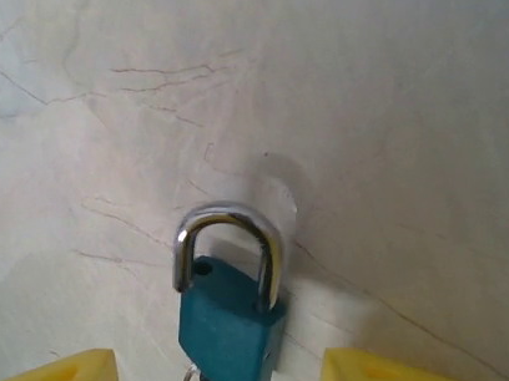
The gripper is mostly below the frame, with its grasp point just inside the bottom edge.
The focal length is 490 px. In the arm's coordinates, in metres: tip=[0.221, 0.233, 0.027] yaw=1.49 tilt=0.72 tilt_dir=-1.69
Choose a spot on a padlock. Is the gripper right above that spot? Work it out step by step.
Padlock: pixel (232, 328)
Spot straight below the gripper: (246, 349)
Error right in the picture: about -0.003 m
Error up in the picture: about 0.003 m
Picture right, in the arm's axes = (cos(yaw), sin(yaw)) = (cos(1.49), sin(1.49)) = (0.081, 0.997)
Picture up, in the arm's axes = (-sin(yaw), cos(yaw)) = (-0.997, 0.081)
Move = error right * picture right + error up * picture up = -0.003 * (0.081, 0.997) + 0.003 * (-0.997, 0.081) = (-0.003, -0.003) m
Target = tip + move = (0.221, 0.233) + (-0.003, -0.003) = (0.218, 0.230) m
Distance to move = sqrt((-0.003)^2 + (-0.003)^2) = 0.004 m
Lined up (within 0.02 m)? 0.004 < 0.02, so yes
